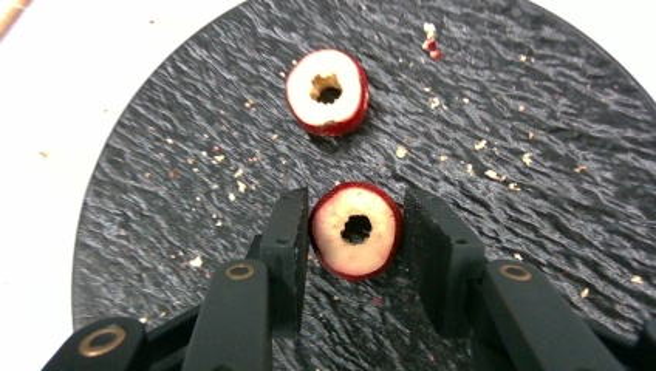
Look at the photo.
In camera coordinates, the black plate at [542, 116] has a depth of 0.109 metres.
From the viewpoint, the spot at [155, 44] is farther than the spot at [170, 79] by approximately 0.032 metres.
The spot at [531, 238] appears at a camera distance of 0.107 metres.
